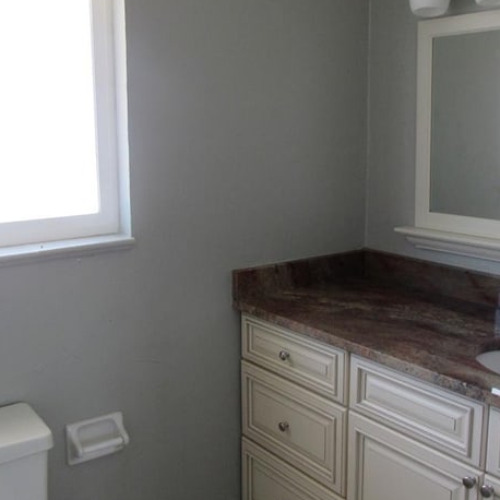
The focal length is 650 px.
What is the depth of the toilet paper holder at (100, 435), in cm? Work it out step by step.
Endpoints: (66, 447), (126, 431)
Real size ≈ 18.9 cm
Size in pixels = √((126 − 66)² + (447 − 431)²) = 62 px
Distance from the camera = focal length × real size / size in pixels = 650 × 18.9 / 62 = 198.1 cm
